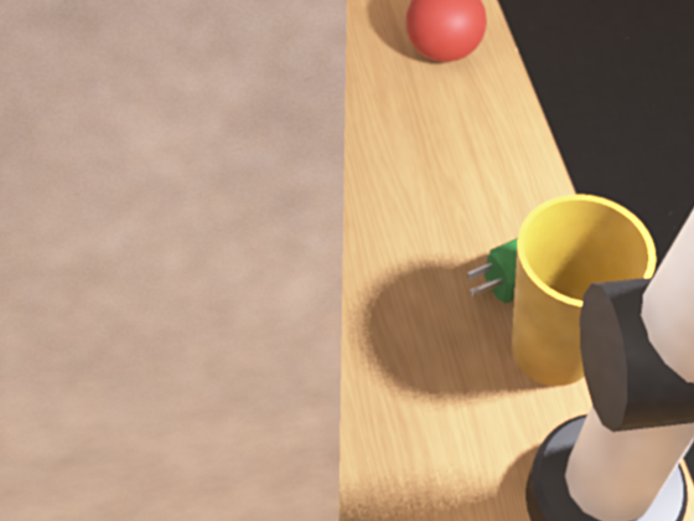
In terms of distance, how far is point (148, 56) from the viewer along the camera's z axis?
0.29m

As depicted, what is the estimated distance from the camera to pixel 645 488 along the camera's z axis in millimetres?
557

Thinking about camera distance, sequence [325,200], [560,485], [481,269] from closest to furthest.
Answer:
[325,200], [560,485], [481,269]

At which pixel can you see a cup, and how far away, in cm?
(568,266), 67.0 cm

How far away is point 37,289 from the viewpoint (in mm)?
365

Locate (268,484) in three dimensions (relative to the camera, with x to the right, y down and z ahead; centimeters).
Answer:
(-3.8, 10.7, 53.2)

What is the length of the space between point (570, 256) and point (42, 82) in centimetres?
43.2

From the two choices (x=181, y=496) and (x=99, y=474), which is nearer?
(x=99, y=474)

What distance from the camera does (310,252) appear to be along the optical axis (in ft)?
1.24

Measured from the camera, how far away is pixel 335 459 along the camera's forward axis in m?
0.52

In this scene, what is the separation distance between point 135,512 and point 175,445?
2.73 inches

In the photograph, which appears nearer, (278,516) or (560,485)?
(278,516)

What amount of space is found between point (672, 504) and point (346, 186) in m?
0.30

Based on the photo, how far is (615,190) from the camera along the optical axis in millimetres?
1553

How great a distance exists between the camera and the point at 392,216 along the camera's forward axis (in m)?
0.75

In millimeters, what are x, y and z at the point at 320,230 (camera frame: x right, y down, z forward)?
(-9, -10, 369)

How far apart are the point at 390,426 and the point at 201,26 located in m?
0.42

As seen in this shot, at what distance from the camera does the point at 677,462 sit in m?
0.55
